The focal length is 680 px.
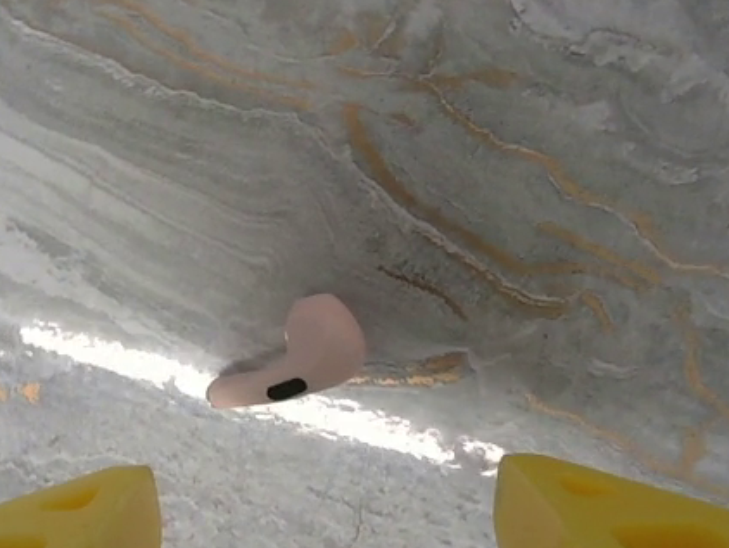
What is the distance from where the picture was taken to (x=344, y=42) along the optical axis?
4.51 inches

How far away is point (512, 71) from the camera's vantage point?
0.373 ft

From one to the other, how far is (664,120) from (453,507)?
0.080 m

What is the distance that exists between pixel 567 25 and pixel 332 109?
0.041 metres

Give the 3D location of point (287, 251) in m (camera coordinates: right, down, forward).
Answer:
(-0.014, -0.004, 0.124)

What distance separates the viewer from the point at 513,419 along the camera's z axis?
5.06 inches

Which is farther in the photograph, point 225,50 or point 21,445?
point 21,445

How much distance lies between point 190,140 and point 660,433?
0.330 ft

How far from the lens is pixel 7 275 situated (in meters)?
0.131

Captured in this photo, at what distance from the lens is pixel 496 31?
11.2 cm

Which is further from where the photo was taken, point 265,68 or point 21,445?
point 21,445

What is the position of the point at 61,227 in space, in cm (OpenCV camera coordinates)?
(-5.9, -0.9, 12.7)

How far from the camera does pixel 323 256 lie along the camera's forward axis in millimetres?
124

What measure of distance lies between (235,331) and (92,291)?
0.098 ft

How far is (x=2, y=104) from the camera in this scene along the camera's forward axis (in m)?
0.122

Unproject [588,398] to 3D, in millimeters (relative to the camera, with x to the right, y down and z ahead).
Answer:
(40, 22, 126)

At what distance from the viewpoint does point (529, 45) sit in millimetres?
112

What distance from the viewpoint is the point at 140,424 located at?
0.445ft

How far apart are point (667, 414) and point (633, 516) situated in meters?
0.057
